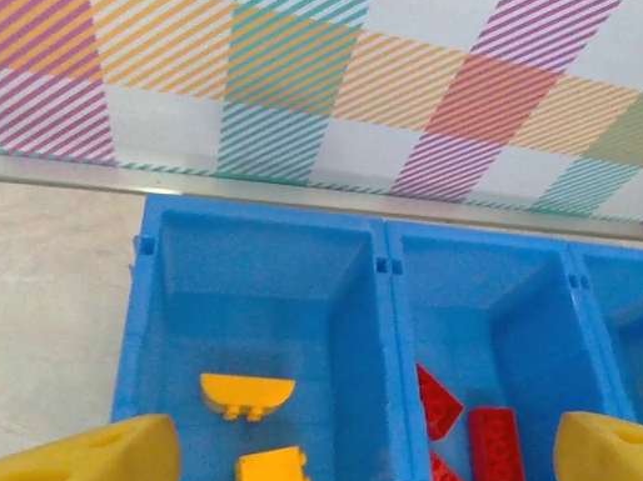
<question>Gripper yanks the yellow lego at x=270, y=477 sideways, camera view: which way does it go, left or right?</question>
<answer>Right</answer>
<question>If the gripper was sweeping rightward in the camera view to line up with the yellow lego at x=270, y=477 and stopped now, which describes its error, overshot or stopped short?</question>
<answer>Overshot</answer>
